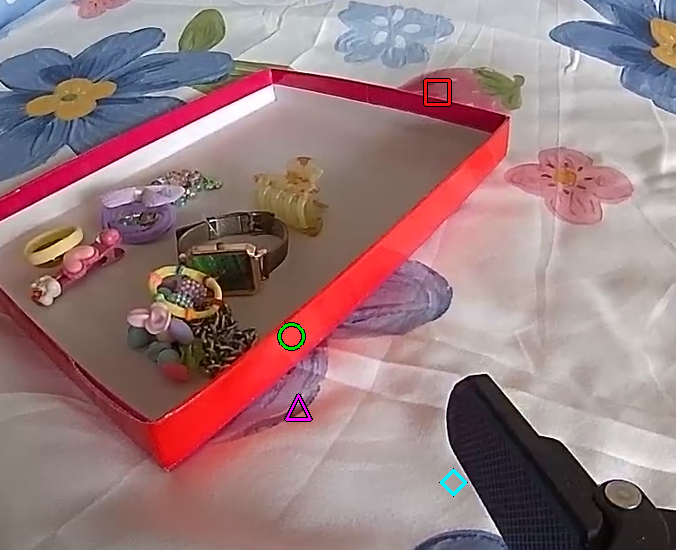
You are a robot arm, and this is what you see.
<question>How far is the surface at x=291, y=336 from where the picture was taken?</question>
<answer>20.8 cm</answer>
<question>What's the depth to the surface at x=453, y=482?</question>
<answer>17.7 cm</answer>
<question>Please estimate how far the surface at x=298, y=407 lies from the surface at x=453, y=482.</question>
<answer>6.5 cm</answer>
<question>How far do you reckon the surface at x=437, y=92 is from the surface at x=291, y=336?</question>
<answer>29.6 cm</answer>
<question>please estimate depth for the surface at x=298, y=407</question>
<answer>20.5 cm</answer>
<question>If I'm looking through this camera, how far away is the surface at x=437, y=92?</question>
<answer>43.0 cm</answer>
